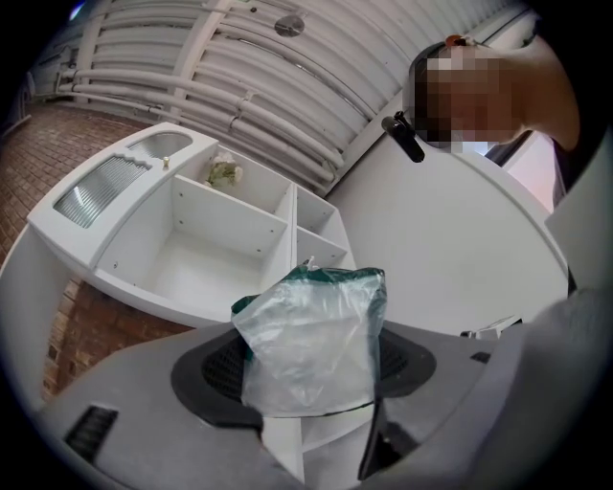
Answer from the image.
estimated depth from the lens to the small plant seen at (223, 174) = 0.554 meters
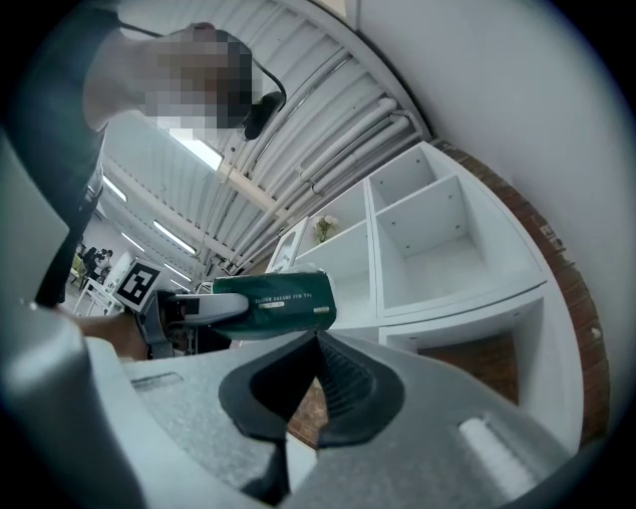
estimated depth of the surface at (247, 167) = 1.842 meters
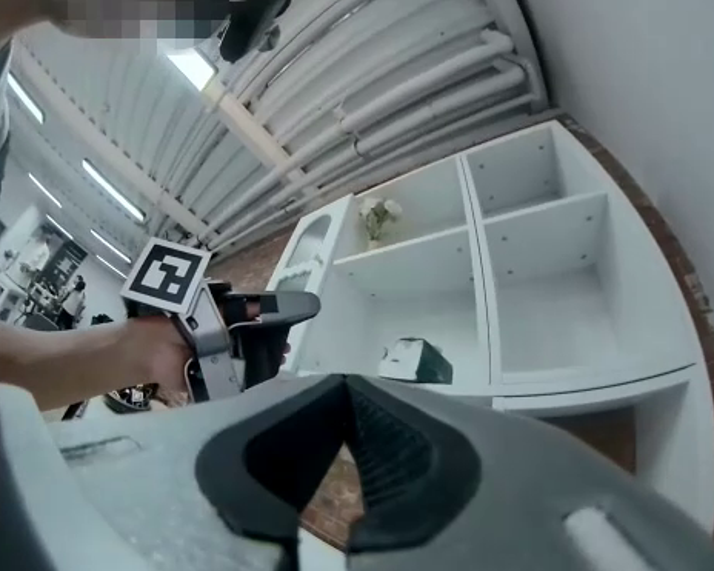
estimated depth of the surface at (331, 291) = 0.726 meters
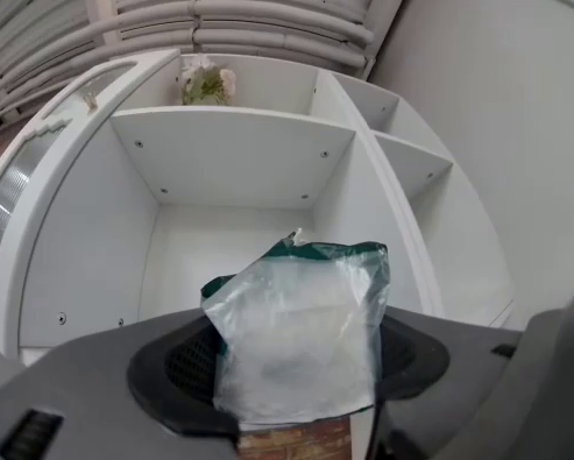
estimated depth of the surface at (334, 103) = 0.328 meters
